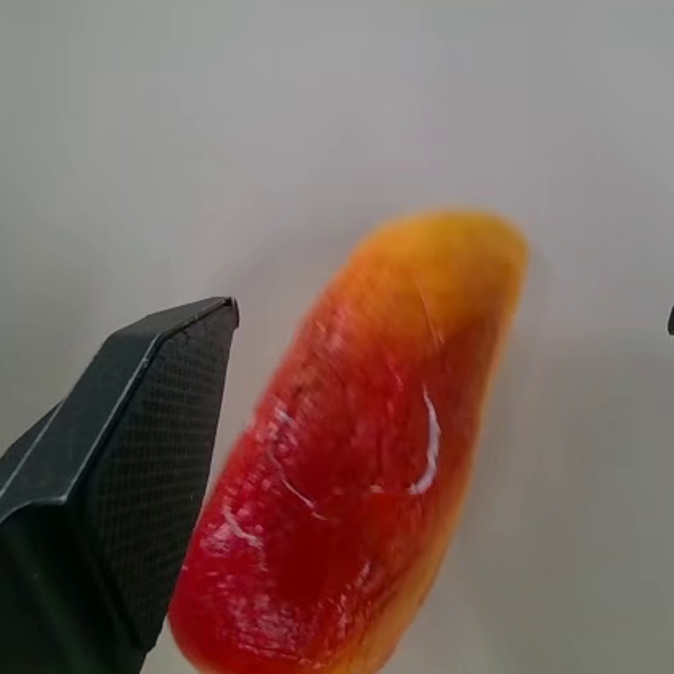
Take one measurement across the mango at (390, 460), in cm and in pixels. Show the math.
True size ≈ 4.6 cm
Edges: (257, 409), (467, 490)
Size in pixels = √((467 − 257)² + (490 − 409)²) = 225 px
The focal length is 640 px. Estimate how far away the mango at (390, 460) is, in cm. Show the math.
Distance from the camera = focal length × true size / size in pixels = 640 × 4.6 / 225 = 13.1 cm
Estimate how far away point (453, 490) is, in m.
0.127
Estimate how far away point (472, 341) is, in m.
0.141
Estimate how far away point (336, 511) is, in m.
0.118
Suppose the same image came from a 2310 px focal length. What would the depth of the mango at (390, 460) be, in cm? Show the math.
Distance from the camera = focal length × true size / size in pixels = 2310 × 4.6 / 225 = 47.2 cm
